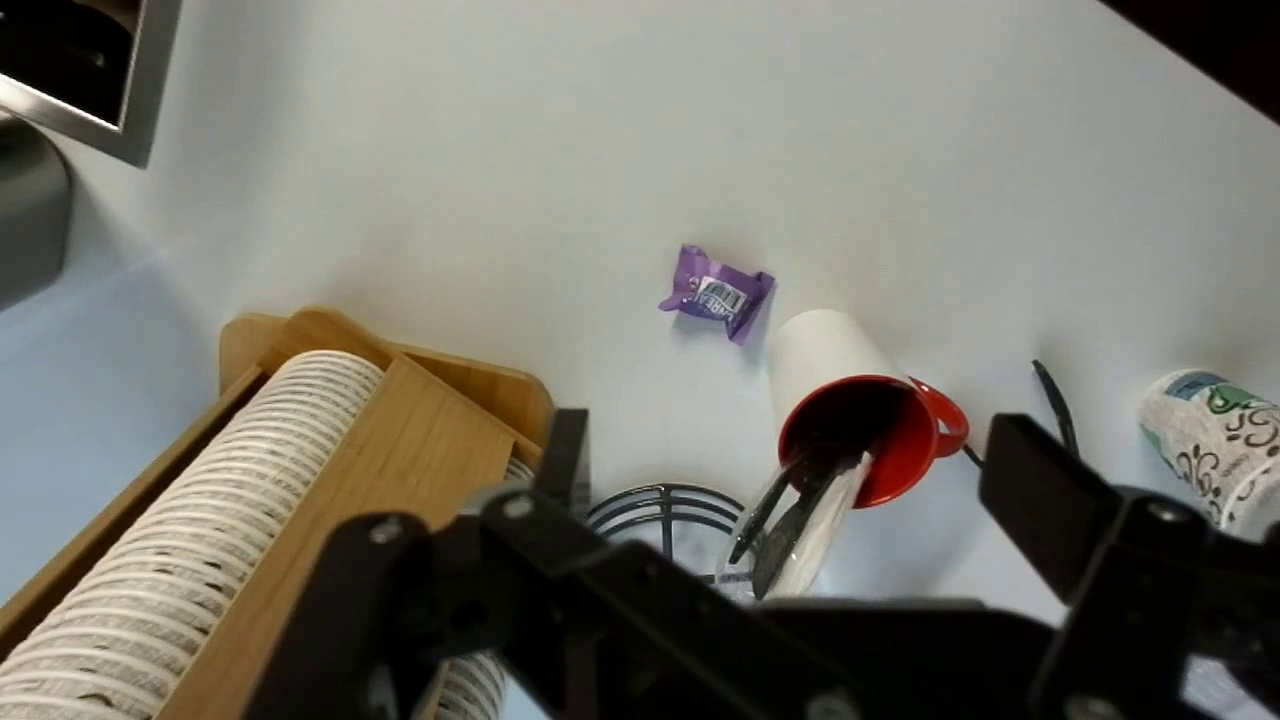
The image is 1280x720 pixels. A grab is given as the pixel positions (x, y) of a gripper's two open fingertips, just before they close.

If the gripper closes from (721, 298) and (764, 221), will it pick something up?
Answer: No

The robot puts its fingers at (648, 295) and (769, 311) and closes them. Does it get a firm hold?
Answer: No

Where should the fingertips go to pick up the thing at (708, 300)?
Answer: [[695, 329], [741, 247]]

